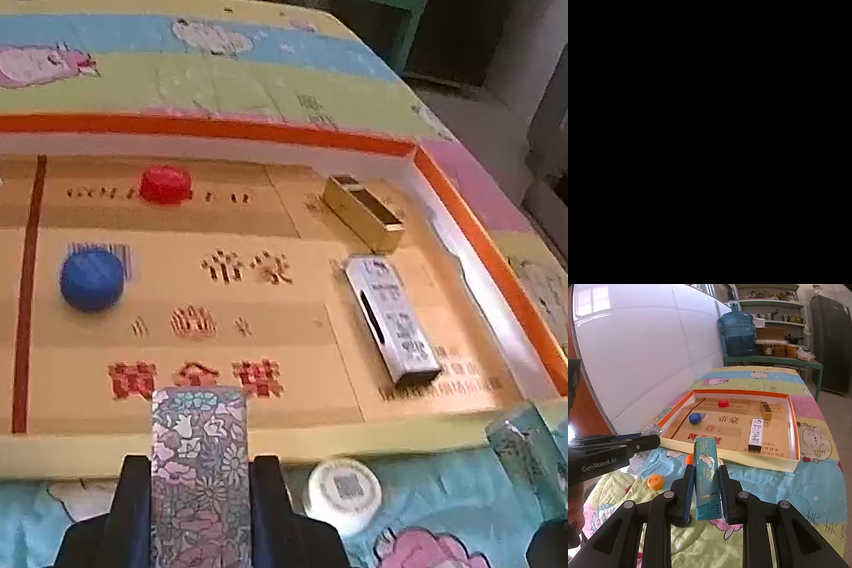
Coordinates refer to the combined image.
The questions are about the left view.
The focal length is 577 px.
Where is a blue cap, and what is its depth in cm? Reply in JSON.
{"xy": [90, 278], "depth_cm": 26.0}
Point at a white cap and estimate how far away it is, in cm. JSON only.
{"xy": [343, 487], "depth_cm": 21.3}
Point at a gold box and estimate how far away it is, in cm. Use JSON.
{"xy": [365, 213], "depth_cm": 33.3}
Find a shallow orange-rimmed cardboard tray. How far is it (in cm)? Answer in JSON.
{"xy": [473, 235], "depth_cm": 33.0}
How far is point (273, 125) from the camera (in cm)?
36.5
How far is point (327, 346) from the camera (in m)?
0.28
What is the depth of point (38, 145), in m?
0.34
